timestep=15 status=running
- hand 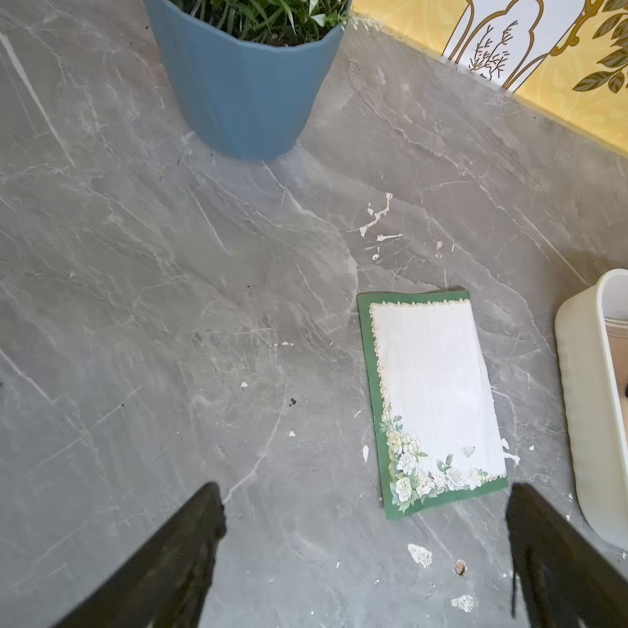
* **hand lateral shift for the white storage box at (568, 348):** Right by 20.7 centimeters.
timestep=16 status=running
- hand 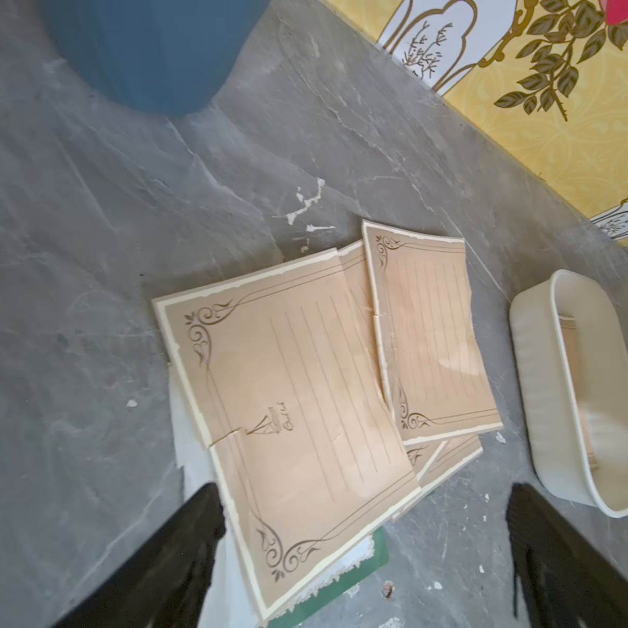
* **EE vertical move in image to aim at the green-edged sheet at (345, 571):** Down.
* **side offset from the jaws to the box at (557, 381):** Right by 19.5 centimeters.
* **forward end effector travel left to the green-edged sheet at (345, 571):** 6.9 centimeters.
